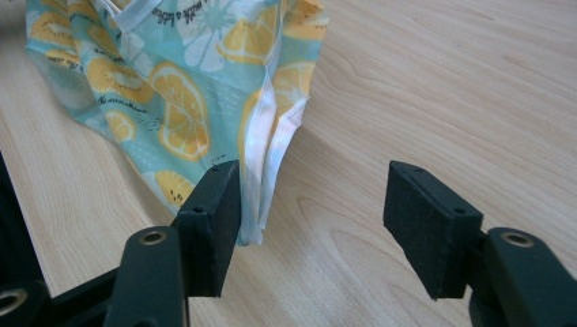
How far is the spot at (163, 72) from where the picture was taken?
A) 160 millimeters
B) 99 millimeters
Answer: A
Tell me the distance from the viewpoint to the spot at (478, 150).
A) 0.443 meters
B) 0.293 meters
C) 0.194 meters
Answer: C
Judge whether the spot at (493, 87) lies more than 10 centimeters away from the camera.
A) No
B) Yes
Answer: B
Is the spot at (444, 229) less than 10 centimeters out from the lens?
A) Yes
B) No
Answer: A
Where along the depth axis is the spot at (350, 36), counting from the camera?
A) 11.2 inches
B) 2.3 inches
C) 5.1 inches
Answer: A
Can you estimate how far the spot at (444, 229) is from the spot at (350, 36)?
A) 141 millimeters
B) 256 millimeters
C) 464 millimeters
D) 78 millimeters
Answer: B
